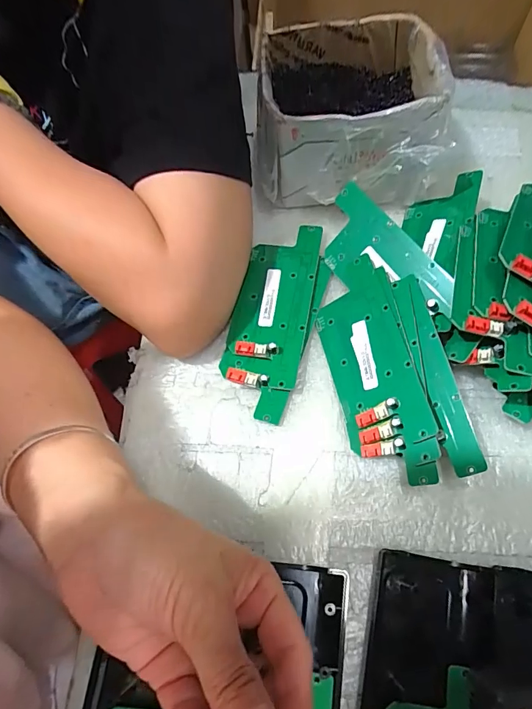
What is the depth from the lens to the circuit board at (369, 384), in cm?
27.3
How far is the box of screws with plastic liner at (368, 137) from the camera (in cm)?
31.8
